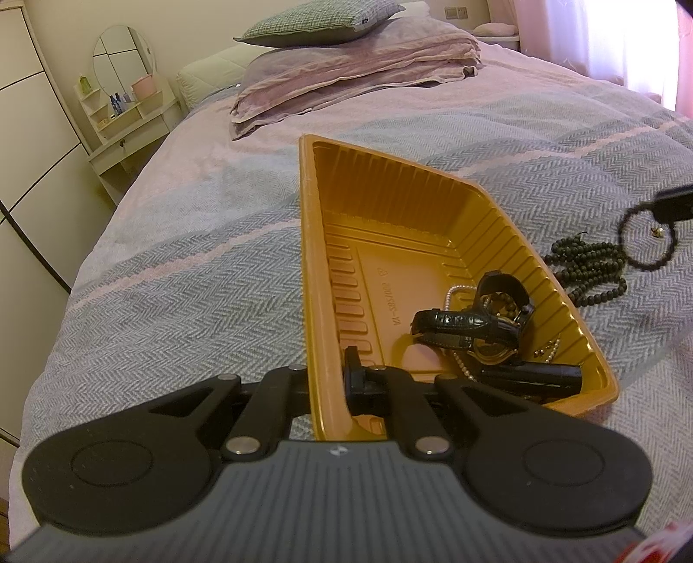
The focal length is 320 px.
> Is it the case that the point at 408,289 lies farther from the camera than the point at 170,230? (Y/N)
N
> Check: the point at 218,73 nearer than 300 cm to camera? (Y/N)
Y
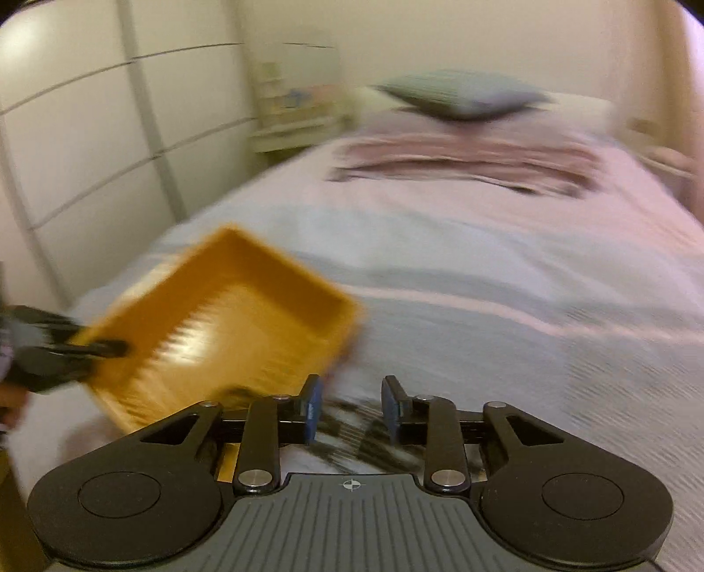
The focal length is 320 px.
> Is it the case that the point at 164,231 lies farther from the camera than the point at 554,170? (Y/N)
Y
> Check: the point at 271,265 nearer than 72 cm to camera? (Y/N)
Y
